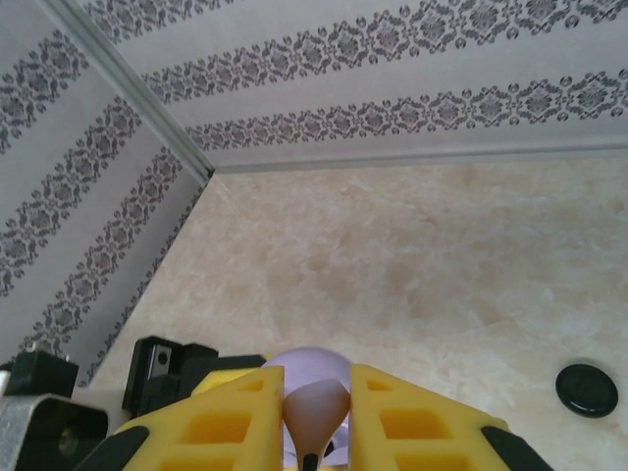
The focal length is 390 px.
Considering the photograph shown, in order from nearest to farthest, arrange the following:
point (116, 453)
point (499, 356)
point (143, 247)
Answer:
point (116, 453) → point (499, 356) → point (143, 247)

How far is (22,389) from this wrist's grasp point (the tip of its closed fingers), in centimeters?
10.5

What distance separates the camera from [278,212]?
28.14 inches

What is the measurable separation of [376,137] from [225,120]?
1.016ft

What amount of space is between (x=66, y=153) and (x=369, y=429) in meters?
0.78

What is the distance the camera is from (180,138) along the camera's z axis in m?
0.85

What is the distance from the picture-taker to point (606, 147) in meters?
0.52

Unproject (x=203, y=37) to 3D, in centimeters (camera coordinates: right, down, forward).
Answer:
(-17.9, -32.8, 62.1)

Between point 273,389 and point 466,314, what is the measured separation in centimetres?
44.0

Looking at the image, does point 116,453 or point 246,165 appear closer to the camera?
point 116,453

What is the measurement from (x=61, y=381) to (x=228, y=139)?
0.74 metres

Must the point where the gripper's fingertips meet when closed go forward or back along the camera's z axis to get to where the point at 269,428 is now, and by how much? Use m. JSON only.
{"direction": "back", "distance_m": 0.029}

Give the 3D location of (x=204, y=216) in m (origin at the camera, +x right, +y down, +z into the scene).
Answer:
(-0.228, -0.048, 0.803)

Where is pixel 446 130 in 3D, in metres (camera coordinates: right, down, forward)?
(0.211, -0.173, 0.611)

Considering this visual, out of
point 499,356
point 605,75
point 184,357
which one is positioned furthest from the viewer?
point 605,75

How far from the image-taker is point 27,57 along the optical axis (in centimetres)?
61.4

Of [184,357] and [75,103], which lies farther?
[75,103]

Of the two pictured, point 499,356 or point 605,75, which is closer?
point 499,356

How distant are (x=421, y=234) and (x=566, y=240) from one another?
0.18 m

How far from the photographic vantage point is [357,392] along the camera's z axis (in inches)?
2.99

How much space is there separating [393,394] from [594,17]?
0.53m

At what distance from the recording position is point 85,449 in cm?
13.4

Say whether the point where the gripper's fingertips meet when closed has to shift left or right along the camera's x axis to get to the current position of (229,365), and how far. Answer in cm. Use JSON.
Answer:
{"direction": "left", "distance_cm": 3.8}

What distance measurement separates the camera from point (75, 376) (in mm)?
148

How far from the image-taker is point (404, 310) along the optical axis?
50.4 cm

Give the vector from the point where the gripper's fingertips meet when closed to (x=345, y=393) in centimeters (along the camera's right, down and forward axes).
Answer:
(0.7, 0.2, 0.0)

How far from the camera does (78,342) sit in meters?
0.71
